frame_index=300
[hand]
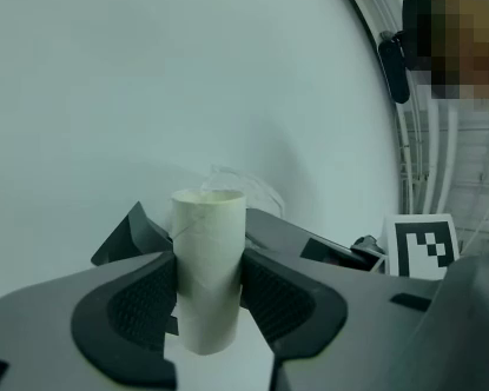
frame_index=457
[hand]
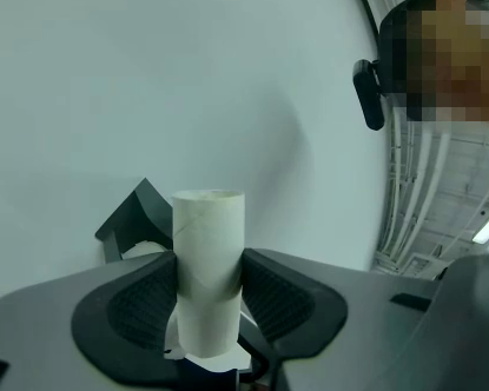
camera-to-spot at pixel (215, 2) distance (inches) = 6
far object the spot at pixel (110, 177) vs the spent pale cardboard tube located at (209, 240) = spot at pixel (110, 177)
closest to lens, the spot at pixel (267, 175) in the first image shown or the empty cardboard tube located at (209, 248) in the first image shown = empty cardboard tube located at (209, 248) in the first image shown
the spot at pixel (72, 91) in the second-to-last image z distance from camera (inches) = 4
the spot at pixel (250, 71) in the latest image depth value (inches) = 9
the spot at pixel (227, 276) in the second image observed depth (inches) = 4
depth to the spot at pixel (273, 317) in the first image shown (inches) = 3
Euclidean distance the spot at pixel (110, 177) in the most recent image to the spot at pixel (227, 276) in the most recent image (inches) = 6
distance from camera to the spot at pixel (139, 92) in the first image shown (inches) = 6
